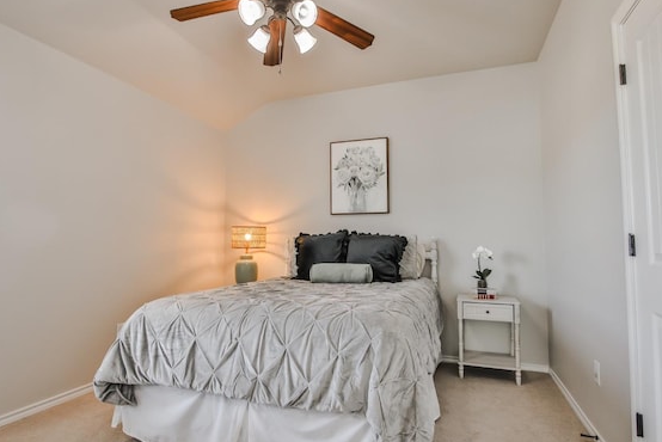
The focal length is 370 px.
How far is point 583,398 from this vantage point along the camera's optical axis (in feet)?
7.50

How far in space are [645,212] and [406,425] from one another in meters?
1.34

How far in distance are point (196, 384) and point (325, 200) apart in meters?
2.52

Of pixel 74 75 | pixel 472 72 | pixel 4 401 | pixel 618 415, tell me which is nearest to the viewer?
pixel 618 415

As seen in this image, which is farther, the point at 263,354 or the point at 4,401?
the point at 4,401

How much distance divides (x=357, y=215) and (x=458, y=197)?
104 centimetres

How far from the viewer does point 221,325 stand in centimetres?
190

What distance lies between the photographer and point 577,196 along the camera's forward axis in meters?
2.36

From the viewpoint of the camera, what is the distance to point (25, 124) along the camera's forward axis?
8.42 feet

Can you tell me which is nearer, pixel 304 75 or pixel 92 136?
pixel 92 136

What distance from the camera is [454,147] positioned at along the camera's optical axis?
3.64 m

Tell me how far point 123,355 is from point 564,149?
10.3 ft

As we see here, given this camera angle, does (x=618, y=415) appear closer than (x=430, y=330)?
Yes

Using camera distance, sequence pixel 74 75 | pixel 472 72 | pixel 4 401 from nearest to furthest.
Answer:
1. pixel 4 401
2. pixel 74 75
3. pixel 472 72

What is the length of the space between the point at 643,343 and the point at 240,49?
3.43 metres

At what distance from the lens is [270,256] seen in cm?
426

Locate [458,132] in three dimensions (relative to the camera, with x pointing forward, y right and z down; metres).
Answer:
(3.64, 1.26, -0.88)

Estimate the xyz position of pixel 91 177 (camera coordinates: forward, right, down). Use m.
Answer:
(2.98, -1.94, -0.35)

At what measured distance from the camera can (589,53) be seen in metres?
2.08

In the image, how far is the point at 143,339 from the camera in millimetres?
2036

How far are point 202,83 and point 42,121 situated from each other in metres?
1.44

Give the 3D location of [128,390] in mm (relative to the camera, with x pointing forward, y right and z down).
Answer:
(2098, -1156, 966)

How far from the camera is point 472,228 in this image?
3.53m
